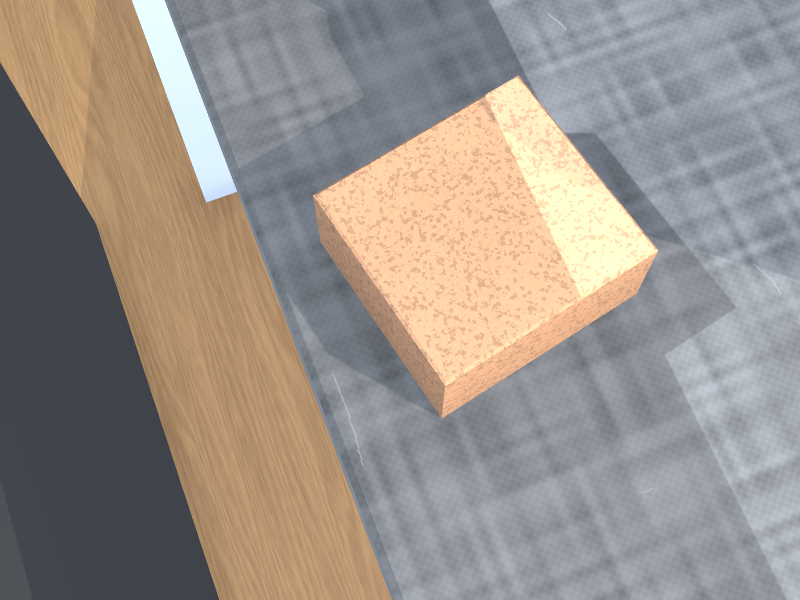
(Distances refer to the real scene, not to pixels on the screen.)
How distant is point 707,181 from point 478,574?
129 mm

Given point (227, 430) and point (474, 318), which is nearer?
point (474, 318)

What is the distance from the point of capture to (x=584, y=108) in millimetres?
341

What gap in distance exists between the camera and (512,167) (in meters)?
0.299

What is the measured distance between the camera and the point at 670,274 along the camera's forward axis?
12.68 inches

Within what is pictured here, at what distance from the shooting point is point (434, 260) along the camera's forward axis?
0.290m

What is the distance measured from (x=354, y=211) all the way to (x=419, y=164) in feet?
0.069

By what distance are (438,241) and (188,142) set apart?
2.989 feet

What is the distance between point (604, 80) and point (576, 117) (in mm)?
15

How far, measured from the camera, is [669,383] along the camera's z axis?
31.1 cm

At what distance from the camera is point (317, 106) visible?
1.120 feet

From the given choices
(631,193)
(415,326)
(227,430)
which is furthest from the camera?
(227,430)

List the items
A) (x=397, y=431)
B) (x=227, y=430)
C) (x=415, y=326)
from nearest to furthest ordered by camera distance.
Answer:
(x=415, y=326)
(x=397, y=431)
(x=227, y=430)

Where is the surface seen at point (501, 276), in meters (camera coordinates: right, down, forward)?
(0.025, -0.006, 0.288)

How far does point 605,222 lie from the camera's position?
0.962 feet

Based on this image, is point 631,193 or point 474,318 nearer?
point 474,318

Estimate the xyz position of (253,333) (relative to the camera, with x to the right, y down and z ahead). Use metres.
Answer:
(-0.155, 0.035, 1.235)

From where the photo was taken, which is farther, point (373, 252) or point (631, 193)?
point (631, 193)

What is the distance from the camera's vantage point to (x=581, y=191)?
0.972ft

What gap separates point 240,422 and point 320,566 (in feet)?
0.555

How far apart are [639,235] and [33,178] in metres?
0.725

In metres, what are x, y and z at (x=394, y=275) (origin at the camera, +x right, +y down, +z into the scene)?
(-0.001, -0.006, 0.288)

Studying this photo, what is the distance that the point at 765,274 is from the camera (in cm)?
32.2
